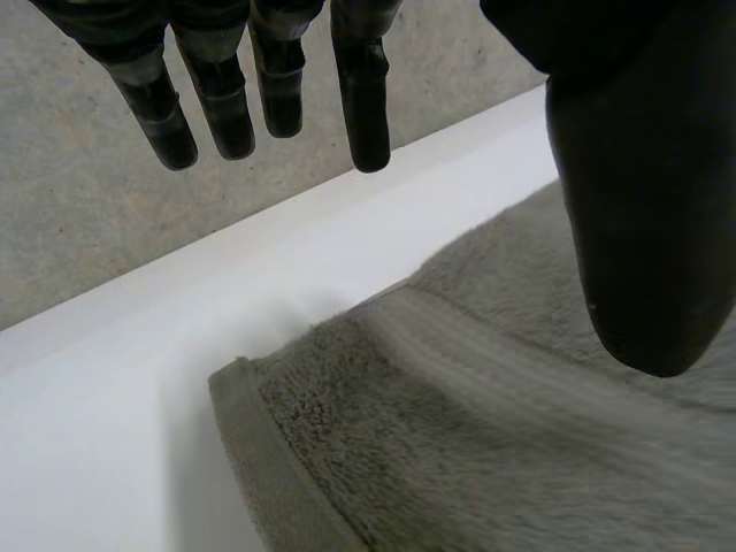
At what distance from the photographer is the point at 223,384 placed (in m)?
0.263

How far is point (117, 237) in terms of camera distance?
18.92 inches

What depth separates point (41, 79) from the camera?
41.5 centimetres

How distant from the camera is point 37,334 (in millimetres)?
418

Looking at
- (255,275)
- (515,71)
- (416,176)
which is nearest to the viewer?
(255,275)

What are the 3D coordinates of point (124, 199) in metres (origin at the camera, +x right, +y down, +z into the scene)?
(-0.258, -0.085, 0.474)

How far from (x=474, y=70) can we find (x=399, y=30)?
0.133 m

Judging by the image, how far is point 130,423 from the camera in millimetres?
260

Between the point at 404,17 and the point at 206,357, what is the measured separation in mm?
499

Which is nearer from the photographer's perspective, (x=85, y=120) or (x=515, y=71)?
(x=85, y=120)

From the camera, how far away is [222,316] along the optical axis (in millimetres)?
340

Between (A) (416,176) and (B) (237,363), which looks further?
(A) (416,176)

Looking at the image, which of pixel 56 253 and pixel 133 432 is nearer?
pixel 133 432

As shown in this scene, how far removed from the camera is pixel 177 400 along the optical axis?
0.872 feet

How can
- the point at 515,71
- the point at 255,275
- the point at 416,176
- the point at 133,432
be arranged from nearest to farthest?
1. the point at 133,432
2. the point at 255,275
3. the point at 416,176
4. the point at 515,71

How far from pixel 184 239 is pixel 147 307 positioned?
0.452 feet

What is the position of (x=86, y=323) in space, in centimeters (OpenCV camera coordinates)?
(-25.6, 4.0, 40.6)

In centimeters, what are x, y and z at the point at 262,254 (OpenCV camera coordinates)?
(-9.8, -2.3, 41.8)

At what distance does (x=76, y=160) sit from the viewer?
0.445 metres

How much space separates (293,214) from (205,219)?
0.109 meters

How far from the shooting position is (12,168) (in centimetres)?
42.2

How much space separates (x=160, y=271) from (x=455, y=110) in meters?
0.450

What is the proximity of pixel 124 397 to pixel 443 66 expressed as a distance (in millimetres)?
561
